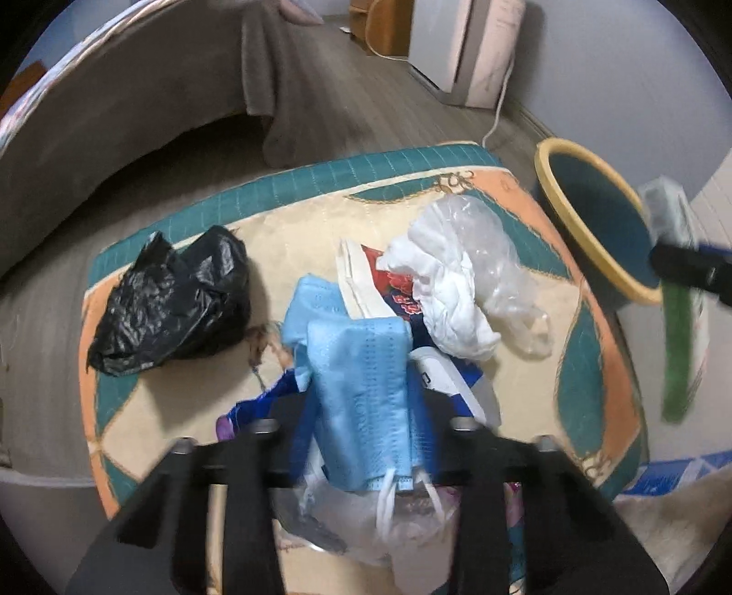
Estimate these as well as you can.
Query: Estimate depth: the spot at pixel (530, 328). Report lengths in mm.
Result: 200 mm
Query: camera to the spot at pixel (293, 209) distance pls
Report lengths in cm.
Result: 23.8 cm
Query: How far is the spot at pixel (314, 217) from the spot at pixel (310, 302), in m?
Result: 0.096 m
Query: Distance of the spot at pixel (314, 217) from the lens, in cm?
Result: 23.8 cm
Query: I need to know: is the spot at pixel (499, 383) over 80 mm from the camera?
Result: yes
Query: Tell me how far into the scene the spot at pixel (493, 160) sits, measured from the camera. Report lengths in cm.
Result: 28.5 cm
